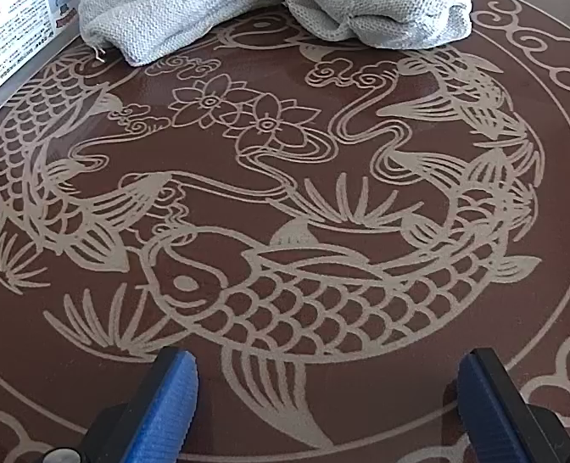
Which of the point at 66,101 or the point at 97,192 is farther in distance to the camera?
the point at 66,101

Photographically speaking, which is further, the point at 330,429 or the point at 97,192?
the point at 97,192

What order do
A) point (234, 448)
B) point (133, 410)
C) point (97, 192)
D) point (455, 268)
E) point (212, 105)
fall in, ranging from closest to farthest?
point (133, 410), point (234, 448), point (455, 268), point (97, 192), point (212, 105)

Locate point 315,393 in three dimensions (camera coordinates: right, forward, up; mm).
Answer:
(7, 123, -40)

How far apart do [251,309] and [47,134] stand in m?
0.116

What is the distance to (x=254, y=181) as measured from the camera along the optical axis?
167 mm

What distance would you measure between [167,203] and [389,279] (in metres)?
0.073

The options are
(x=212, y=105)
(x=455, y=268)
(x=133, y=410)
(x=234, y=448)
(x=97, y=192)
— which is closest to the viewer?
(x=133, y=410)

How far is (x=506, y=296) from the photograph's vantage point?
135 mm

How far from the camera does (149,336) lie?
0.135 meters

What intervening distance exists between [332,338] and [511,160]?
0.090 meters

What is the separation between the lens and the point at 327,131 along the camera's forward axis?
179 mm

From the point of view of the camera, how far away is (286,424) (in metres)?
0.119

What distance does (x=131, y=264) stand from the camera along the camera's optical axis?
0.150 metres

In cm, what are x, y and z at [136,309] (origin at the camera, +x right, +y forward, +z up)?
(-4.1, 14.1, -2.2)

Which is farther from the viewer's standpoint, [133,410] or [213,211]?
[213,211]

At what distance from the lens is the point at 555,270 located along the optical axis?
0.138 metres

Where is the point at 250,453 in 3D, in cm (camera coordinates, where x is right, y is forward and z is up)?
(-0.9, 11.5, -5.2)

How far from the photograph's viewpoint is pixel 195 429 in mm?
119

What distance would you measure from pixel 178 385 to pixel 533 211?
0.387ft

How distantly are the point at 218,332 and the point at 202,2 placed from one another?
140 mm

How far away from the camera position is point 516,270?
0.459 ft

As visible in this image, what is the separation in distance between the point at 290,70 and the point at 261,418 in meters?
0.138
